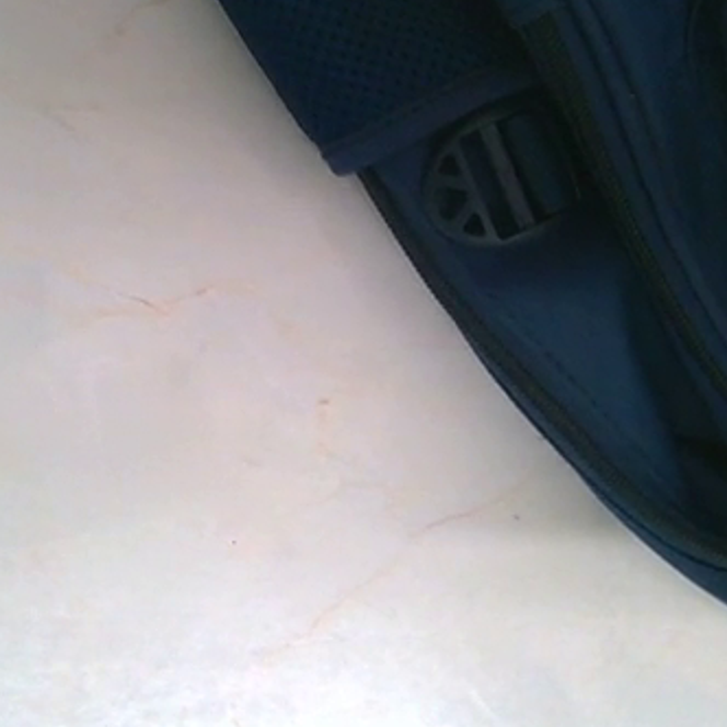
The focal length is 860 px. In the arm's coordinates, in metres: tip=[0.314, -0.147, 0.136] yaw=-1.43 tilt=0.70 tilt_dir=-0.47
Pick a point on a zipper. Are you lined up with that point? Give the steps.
Zipper: pixel (712, 550)
Going straight down, the gripper lands at: (147, 443)
Gap right in the image ≈ 0.134 m
Gap up in the image ≈ -0.031 m
Image right, in the arm's axes = (cos(yaw), sin(yaw)) = (cos(-1.43), sin(-1.43)) = (0.140, -0.990)
Image up, in the arm's axes = (-sin(yaw), cos(yaw)) = (0.990, 0.140)
Move = gap right * image right + gap up * image up = 0.134 * (0.140, -0.990) + (-0.031) * (0.990, 0.140) = (-0.012, -0.137) m
Goal = tip + move = (0.314, -0.147) + (-0.012, -0.137) = (0.302, -0.284) m
Length of the move = sqrt((-0.012)^2 + (-0.137)^2) = 0.138 m
Lined up (within 0.02 m)? 0.138 >= 0.02, so no
